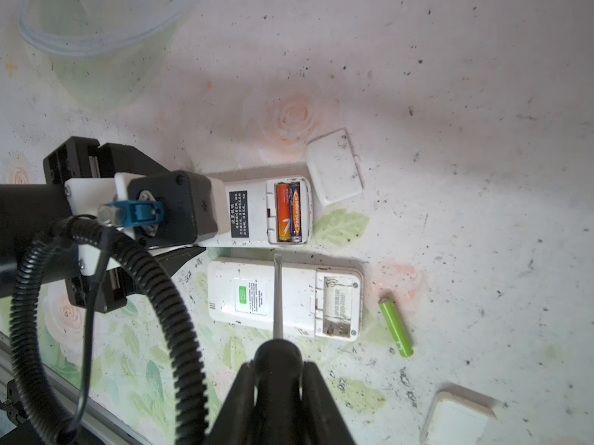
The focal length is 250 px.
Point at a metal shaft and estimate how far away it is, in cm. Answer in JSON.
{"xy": [278, 258], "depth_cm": 20.0}
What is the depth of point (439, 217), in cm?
18.5
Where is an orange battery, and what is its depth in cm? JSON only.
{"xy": [283, 186], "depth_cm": 20.4}
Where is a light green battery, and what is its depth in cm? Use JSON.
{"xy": [389, 311], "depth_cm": 19.6}
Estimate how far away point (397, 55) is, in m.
0.183
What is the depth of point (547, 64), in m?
0.157
